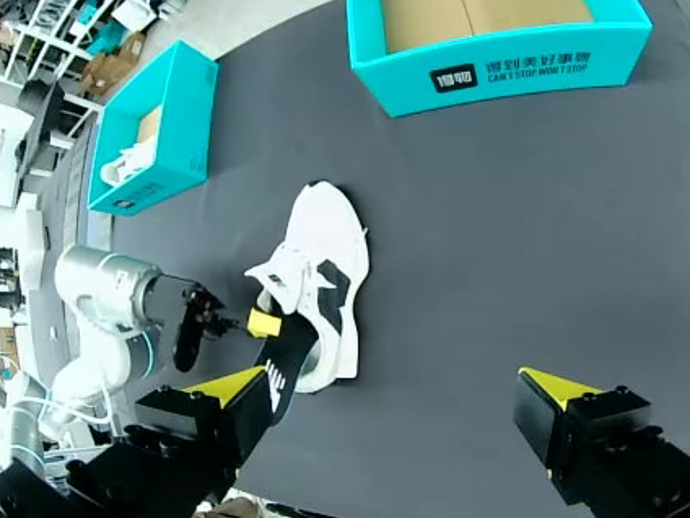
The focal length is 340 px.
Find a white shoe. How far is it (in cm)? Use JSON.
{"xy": [316, 271], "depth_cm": 41.8}
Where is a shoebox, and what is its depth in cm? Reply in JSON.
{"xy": [484, 4], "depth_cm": 45.0}
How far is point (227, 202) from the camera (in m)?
0.583
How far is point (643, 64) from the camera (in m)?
0.367
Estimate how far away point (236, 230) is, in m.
0.569
